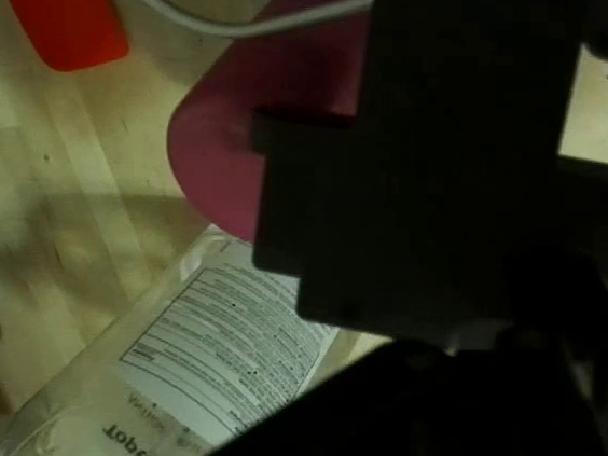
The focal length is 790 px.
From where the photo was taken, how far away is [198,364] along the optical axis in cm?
32.4

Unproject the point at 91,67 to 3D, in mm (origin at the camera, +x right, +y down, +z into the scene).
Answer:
(-110, -84, 428)

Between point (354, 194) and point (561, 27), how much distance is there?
0.183 ft

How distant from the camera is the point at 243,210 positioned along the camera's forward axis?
24.8 centimetres

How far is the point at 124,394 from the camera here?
30.6 cm

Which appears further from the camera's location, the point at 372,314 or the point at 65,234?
the point at 65,234

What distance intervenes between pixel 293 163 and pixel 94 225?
317mm

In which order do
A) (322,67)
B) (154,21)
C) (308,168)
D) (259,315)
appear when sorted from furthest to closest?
(154,21) → (259,315) → (322,67) → (308,168)

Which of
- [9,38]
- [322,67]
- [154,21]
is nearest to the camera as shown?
[322,67]

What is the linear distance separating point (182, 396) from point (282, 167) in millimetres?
151

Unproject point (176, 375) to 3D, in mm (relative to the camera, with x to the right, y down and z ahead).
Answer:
(-49, 57, 316)

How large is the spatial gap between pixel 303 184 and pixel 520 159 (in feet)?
0.170

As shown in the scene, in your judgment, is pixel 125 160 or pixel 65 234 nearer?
pixel 125 160

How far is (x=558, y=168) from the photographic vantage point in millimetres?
165

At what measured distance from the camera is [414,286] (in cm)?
17.3

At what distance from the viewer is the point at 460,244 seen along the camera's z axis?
0.554ft

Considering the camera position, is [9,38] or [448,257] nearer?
[448,257]

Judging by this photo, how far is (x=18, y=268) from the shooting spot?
20.54 inches

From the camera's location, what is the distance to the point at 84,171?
0.464m

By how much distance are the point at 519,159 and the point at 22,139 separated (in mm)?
369

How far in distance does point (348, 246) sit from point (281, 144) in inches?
1.20

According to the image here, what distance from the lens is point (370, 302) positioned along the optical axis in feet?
0.580

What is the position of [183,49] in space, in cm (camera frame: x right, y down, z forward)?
(-5.8, -8.9, 40.1)
